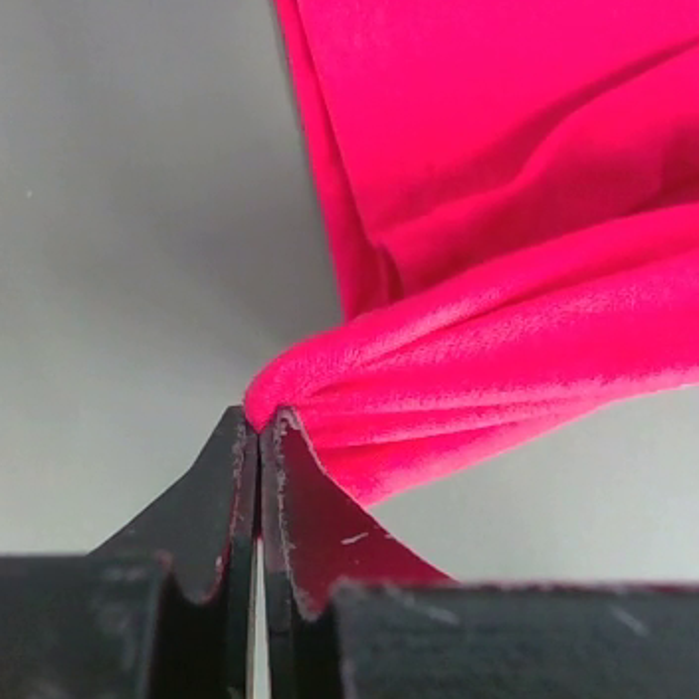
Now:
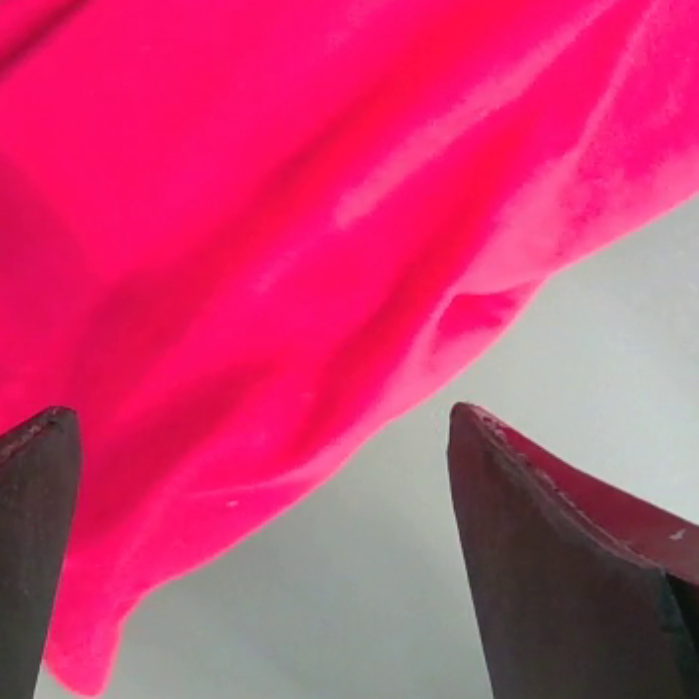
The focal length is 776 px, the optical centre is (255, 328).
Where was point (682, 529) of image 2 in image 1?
on the gripper
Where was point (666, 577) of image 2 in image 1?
on the gripper
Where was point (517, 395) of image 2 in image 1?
[678, 414]
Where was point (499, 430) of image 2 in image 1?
on the gripper
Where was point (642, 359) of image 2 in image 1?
out of view
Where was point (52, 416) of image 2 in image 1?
on the gripper
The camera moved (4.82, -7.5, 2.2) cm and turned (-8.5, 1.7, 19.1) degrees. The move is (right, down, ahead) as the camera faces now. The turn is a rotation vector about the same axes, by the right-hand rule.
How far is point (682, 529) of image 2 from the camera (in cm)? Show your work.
Same point in image 1: it moves with the camera, so can't triangulate
Estimated depth ≈ 8.7 cm
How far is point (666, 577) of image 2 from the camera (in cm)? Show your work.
Same point in image 1: it moves with the camera, so can't triangulate
Estimated depth ≈ 7.0 cm
